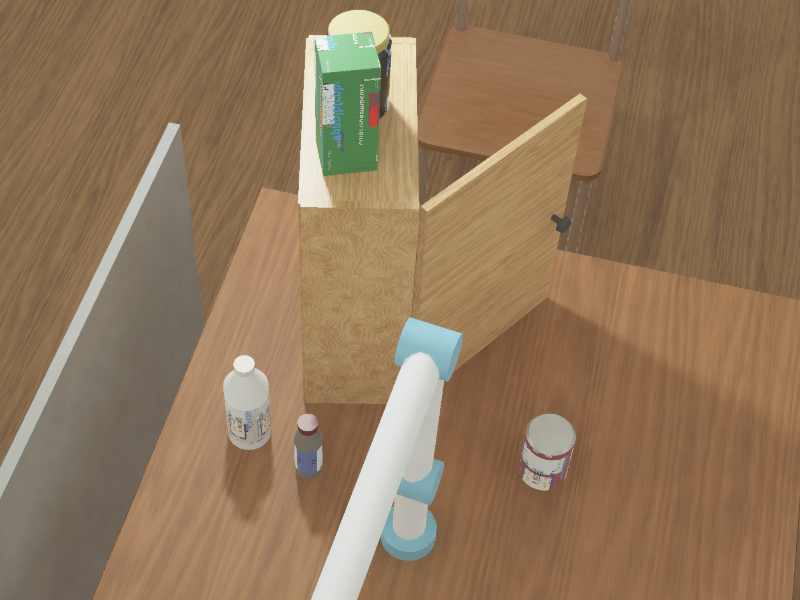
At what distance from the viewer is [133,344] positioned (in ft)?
7.901

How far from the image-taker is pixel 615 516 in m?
2.085

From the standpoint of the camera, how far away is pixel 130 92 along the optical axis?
3876 mm

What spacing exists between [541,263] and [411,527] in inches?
19.66

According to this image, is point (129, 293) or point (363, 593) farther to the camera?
point (129, 293)

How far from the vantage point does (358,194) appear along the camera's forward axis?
6.022 feet

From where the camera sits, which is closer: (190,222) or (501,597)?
(501,597)

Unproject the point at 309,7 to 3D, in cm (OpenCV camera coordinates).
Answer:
(-26.9, -87.0, 412.3)

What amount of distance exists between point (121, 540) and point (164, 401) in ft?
2.227

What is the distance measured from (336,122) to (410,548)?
2.082 feet

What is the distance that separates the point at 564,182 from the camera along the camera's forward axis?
2.088 meters

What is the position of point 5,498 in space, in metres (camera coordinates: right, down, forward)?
(-0.559, 0.281, 1.964)

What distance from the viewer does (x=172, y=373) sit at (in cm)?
270.0

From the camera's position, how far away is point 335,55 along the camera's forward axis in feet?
5.660

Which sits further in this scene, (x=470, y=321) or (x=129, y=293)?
(x=129, y=293)

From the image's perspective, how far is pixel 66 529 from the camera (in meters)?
2.263

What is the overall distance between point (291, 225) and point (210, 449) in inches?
18.40
